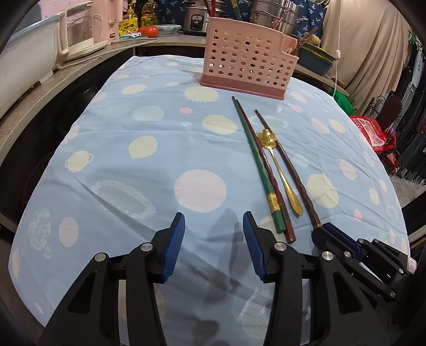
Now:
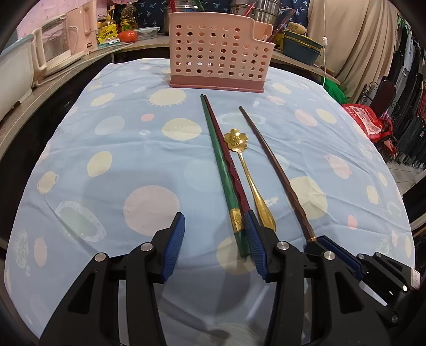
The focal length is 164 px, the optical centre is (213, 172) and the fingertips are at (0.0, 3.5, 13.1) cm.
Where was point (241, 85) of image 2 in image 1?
[266, 92]
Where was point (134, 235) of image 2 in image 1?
[187, 212]
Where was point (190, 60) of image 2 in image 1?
[224, 63]
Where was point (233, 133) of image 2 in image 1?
[265, 132]
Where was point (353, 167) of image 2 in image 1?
[358, 172]
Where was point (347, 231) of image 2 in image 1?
[353, 221]
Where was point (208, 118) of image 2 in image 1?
[242, 118]
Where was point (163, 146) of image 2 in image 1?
[206, 138]
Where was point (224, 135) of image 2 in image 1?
[257, 133]
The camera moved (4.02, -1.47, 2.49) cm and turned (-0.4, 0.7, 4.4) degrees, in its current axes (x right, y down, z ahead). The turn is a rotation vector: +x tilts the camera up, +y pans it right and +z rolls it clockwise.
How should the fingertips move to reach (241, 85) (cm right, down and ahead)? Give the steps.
In image 1: (266, 92)
Lens distortion: too large to triangulate
Depth by eye: about 27.4 cm
Right of the camera: about 5.4 cm
Down from the camera: about -16.3 cm
From the fingertips = (right, down, depth) - fingertips = (5.4, -16.3, 27.4) - (0.0, 3.5, 13.1) = (5.4, -19.8, 14.3) cm
If I closed now, would that point be between the fingertips? no
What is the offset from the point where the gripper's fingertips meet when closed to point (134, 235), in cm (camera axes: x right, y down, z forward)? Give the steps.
In image 1: (187, 212)
Lens distortion: too large to triangulate
Depth by eye: about 11.2 cm
Right of the camera: about -6.2 cm
Down from the camera: about 4.9 cm
From the fingertips = (right, down, depth) - fingertips = (-6.2, 4.9, 11.2) - (0.0, 3.5, 13.1) = (-6.2, 1.4, -1.9) cm
If I closed now, would that point be between the fingertips? no
